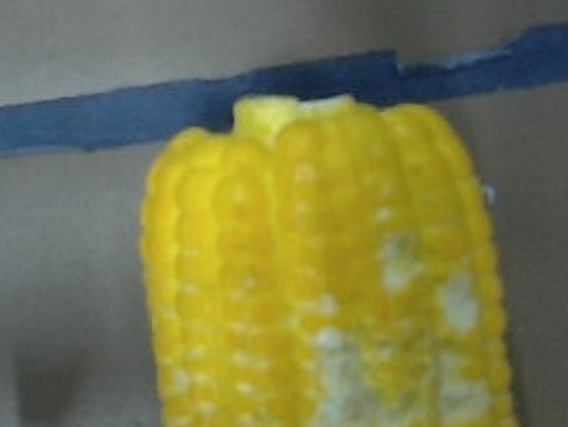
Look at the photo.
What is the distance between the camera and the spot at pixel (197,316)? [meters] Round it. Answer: Somewhere near 0.13 m.
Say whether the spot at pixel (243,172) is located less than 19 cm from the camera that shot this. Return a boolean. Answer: True
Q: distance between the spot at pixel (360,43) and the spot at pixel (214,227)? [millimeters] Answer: approx 56 mm
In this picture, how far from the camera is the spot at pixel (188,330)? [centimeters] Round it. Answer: Around 13 cm.
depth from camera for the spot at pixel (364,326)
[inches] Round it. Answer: About 5 in from the camera.
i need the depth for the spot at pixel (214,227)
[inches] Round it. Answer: I'd estimate 5 in.
